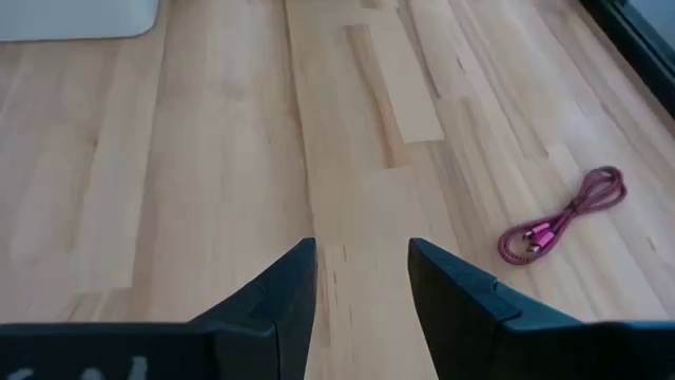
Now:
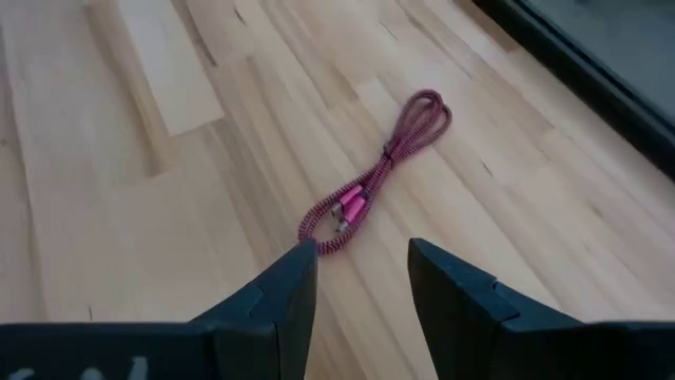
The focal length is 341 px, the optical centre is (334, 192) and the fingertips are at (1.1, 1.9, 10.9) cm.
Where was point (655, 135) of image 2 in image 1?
out of view
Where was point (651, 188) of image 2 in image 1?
out of view
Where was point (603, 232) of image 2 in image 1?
out of view
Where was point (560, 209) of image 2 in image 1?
out of view
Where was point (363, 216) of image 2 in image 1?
[550, 247]
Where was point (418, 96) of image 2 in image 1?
[602, 169]
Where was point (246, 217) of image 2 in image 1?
[456, 222]
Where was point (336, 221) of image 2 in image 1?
[526, 244]
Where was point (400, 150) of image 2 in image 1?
[582, 207]
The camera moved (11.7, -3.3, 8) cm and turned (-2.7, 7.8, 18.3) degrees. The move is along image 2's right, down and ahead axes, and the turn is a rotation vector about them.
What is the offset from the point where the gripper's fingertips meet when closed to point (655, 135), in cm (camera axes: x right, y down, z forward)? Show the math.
Same point in image 1: out of view, so can't triangulate
Depth by eye ≈ 23.6 cm
Right of the camera ≈ 22.5 cm
Down from the camera ≈ -4.0 cm
From the fingertips = (right, down, depth) − fingertips = (22.5, -4.0, 23.6) − (1.1, 1.9, 10.9) = (21.4, -5.9, 12.7) cm
Would closing now pinch that exact spot? no
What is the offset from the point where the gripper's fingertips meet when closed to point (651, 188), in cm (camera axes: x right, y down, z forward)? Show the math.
Same point in image 1: out of view, so can't triangulate
Depth by eye ≈ 23.2 cm
Right of the camera ≈ 21.9 cm
Down from the camera ≈ -0.3 cm
From the fingertips = (right, down, depth) − fingertips = (21.9, -0.3, 23.2) − (1.1, 1.9, 10.9) = (20.8, -2.2, 12.3) cm
Would closing now pinch that exact spot? no
